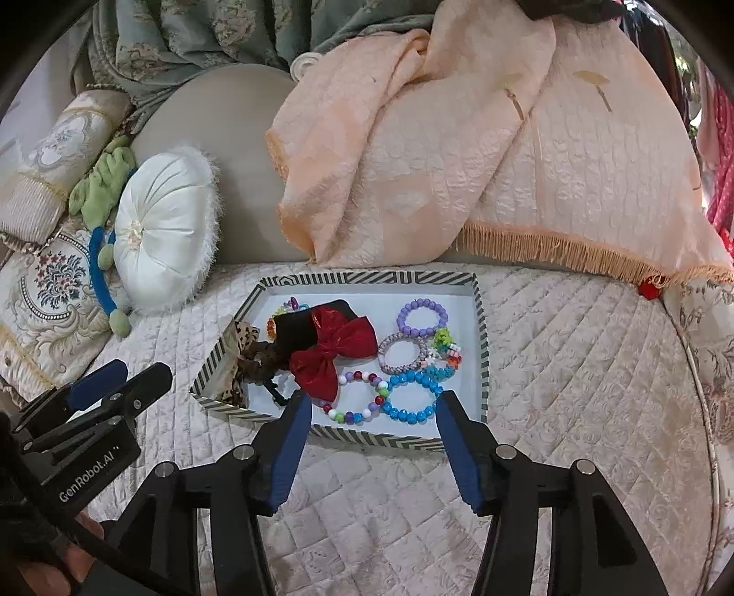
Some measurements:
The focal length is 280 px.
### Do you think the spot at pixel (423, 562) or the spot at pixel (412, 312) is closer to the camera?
the spot at pixel (423, 562)

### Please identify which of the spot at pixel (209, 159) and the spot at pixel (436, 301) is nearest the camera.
the spot at pixel (436, 301)

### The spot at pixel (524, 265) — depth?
39.6 cm

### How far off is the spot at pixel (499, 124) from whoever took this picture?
27.2 cm

